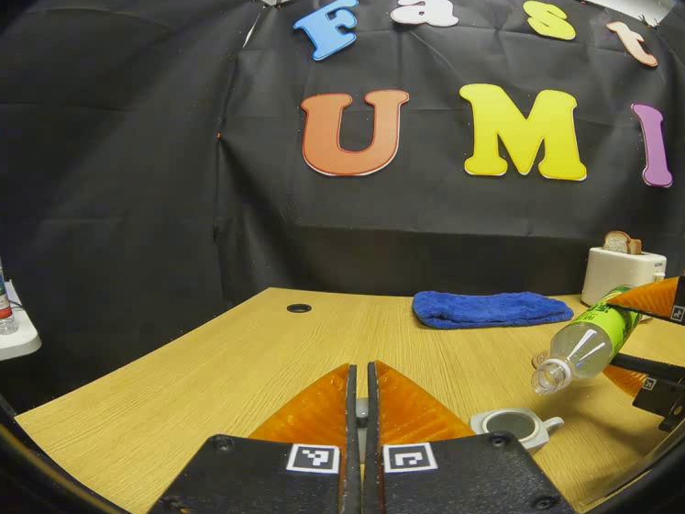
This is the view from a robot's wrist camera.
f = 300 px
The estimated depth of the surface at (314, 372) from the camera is 36.0 centimeters.
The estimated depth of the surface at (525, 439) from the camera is 14.2 centimeters.
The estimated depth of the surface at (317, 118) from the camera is 73.7 centimeters.
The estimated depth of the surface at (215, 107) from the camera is 74.8 centimeters.
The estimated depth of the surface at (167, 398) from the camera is 25.4 centimeters.
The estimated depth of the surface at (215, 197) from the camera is 81.3 centimeters.
